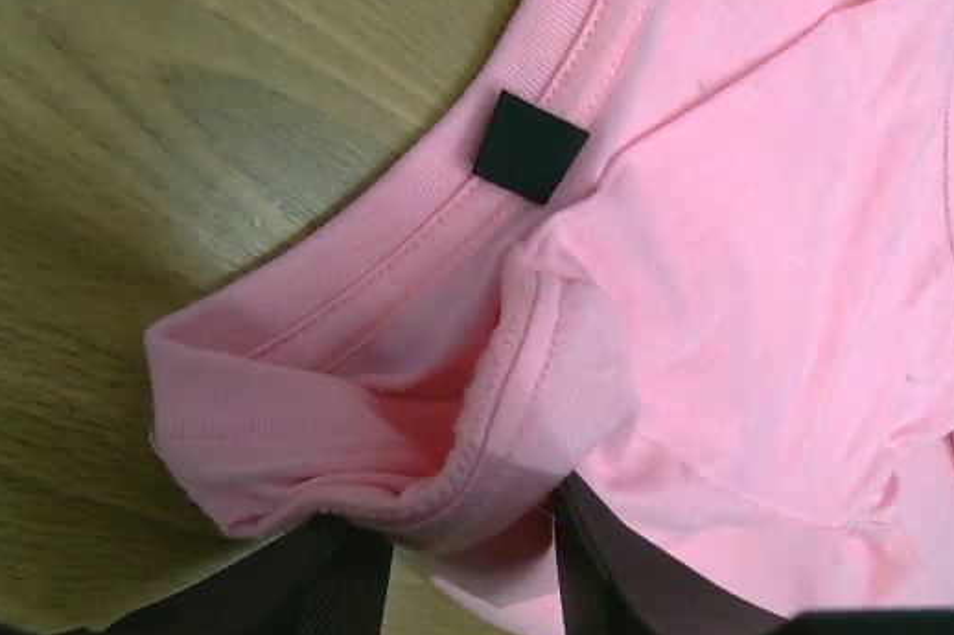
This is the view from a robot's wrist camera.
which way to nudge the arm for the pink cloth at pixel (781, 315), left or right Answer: That's right.
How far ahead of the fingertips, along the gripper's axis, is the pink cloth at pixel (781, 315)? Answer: Roughly 60 mm.
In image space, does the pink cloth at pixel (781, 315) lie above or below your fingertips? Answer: The pink cloth at pixel (781, 315) appears above the fingertips in the picture.
